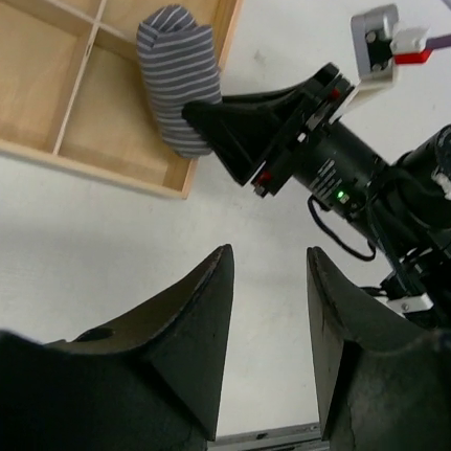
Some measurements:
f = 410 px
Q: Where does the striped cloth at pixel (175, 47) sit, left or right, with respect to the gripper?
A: left
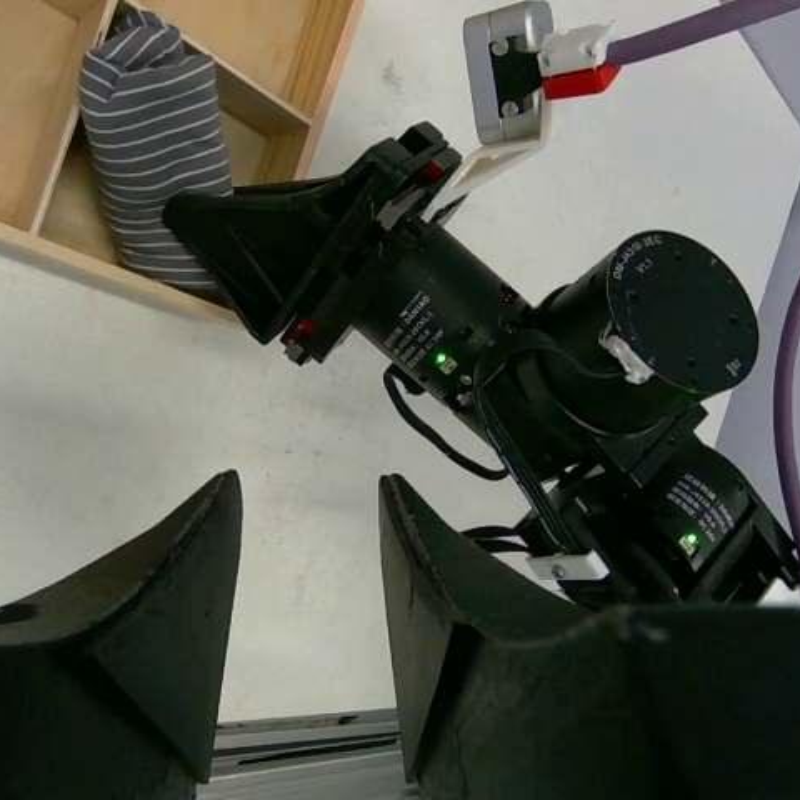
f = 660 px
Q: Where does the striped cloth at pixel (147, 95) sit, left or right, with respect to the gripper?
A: left
